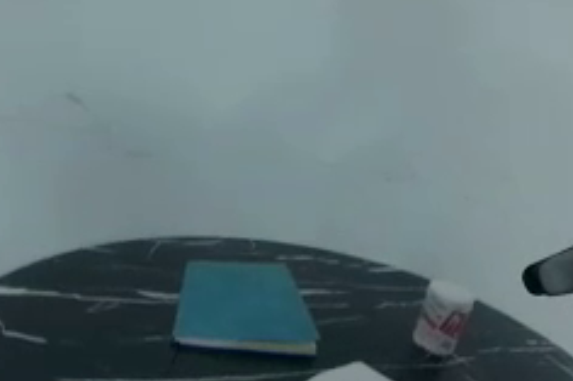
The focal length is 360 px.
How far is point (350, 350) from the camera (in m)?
0.390
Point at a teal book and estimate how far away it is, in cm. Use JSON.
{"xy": [248, 306], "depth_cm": 43.3}
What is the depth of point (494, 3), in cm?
49.3
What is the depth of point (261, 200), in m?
0.803
